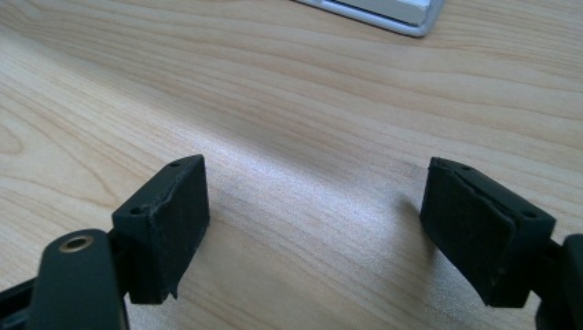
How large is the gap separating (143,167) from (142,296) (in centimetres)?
6.0

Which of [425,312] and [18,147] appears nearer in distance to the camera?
[425,312]

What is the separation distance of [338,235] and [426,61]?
95 millimetres

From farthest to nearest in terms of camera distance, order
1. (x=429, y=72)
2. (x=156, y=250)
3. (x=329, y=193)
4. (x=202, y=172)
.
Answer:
1. (x=429, y=72)
2. (x=329, y=193)
3. (x=202, y=172)
4. (x=156, y=250)

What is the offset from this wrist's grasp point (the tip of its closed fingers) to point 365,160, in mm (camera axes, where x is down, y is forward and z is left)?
(-10, 3, -20)

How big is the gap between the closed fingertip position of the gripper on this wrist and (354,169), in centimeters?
1.7

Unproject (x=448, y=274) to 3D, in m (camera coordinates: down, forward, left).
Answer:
(0.035, 0.096, -0.051)

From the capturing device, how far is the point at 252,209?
106 mm

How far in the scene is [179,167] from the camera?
80mm

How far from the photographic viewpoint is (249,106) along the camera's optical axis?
12.7cm

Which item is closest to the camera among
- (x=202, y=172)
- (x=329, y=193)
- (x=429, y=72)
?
(x=202, y=172)

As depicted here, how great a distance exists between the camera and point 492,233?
0.065m

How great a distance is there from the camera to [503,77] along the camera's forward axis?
0.135 m

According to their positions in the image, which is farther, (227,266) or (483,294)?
(227,266)

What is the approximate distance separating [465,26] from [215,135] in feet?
0.446

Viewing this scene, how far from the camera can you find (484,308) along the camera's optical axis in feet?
0.300

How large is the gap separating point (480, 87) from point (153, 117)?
0.143 metres

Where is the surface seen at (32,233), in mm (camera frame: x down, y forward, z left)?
(23, 101, 88)

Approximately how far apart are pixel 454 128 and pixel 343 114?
4.6cm

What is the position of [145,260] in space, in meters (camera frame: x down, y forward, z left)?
(0.020, 0.063, 0.031)

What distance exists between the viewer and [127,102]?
0.127 m

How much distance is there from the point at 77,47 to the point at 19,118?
43 millimetres

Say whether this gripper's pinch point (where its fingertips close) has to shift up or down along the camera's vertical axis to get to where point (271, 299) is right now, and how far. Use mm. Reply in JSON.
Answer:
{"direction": "down", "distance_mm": 33}

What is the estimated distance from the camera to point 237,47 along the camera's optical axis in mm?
143

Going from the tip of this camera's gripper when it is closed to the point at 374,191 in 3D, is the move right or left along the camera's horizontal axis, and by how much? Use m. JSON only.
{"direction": "right", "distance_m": 0.022}

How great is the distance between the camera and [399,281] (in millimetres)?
95

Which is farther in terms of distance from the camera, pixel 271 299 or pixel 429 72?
pixel 429 72
